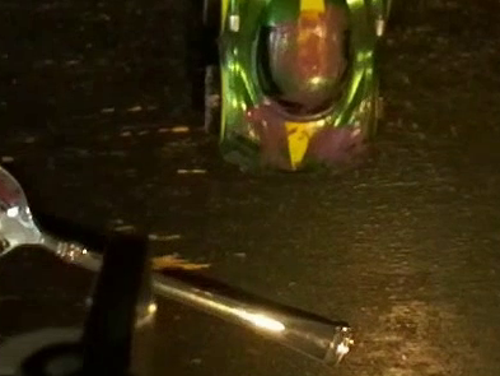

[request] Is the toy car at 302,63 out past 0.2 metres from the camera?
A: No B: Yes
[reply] B: Yes
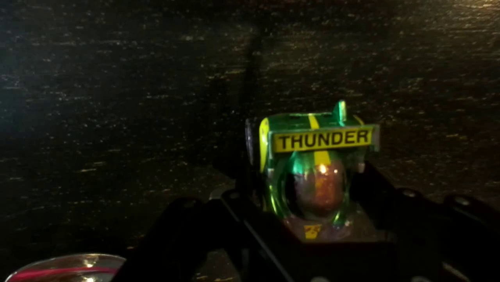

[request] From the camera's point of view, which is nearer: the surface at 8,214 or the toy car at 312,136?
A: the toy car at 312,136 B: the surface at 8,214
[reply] A: the toy car at 312,136
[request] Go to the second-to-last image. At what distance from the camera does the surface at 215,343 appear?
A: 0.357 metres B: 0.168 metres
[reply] A: 0.357 metres
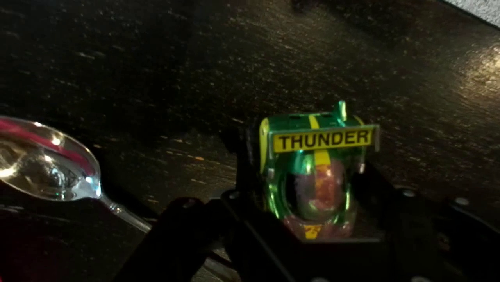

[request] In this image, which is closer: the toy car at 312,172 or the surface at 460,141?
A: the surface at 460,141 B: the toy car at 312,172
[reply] B: the toy car at 312,172
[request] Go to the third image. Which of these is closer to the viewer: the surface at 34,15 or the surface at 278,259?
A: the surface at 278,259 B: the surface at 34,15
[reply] A: the surface at 278,259
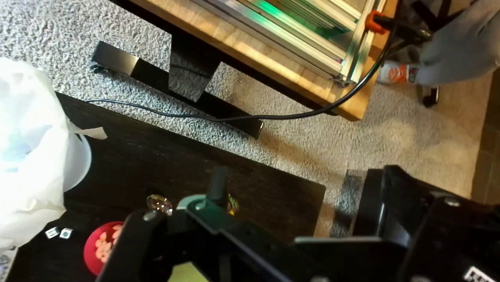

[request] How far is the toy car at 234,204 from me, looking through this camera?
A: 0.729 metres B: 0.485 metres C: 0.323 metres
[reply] A: 0.729 metres
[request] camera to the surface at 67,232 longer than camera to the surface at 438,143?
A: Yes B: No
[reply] B: No
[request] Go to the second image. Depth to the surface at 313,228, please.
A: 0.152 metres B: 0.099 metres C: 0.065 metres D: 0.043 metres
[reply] A: 0.152 metres
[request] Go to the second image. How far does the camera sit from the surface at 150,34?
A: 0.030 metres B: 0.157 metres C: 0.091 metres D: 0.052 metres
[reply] B: 0.157 metres
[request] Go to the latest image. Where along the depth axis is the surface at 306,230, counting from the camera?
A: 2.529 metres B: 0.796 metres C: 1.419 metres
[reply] B: 0.796 metres
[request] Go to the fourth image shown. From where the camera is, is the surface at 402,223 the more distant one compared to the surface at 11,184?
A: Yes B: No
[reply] B: No
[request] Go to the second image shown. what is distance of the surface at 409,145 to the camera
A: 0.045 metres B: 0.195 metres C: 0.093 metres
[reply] B: 0.195 metres
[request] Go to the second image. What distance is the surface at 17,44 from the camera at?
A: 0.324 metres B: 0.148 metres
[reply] B: 0.148 metres
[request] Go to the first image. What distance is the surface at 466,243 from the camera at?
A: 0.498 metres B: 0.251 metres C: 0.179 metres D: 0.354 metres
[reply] D: 0.354 metres
